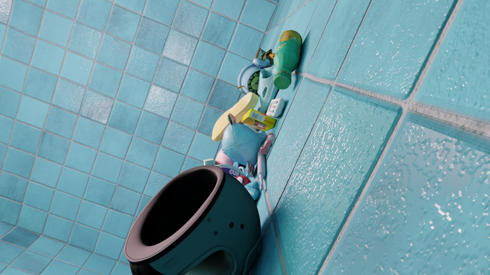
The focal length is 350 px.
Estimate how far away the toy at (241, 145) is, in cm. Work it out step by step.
Edges: (227, 116), (266, 138)
True span ≈ 12.5 cm
Span in the image = √((266 − 227)² + (138 − 116)²) = 45 px
Distance from the camera = focal length × true span ÷ span in the image = 350 × 12.5 ÷ 45 = 97.2 cm
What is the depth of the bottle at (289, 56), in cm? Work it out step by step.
Edges: (292, 30), (280, 89)
True span ≈ 16.2 cm
Span in the image = √((292 − 280)² + (89 − 30)²) = 60 px
Distance from the camera = focal length × true span ÷ span in the image = 350 × 16.2 ÷ 60 = 94.5 cm
